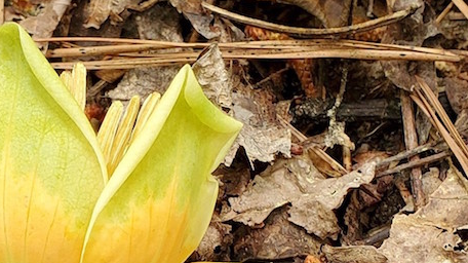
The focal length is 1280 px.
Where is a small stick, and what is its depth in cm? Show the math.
Position in the image: (314, 31)
Opposite edges: (201, 4), (413, 12)
Span in pixels = √((413 - 201)² + (12 - 4)²) = 212 px
True span ≈ 4.1 cm
Distance from the camera = focal length × true span / span in pixels = 1280 × 4.1 / 212 = 24.8 cm
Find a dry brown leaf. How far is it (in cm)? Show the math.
Position in the image: (298, 195)
Opposite edges: (229, 202), (373, 178)
Span in pixels = √((373 - 229)² + (202 - 178)²) = 146 px
True span ≈ 2.7 cm
Distance from the camera = focal length × true span / span in pixels = 1280 × 2.7 / 146 = 23.7 cm
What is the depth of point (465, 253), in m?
0.221
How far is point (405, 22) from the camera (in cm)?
25.3
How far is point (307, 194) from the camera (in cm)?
23.6
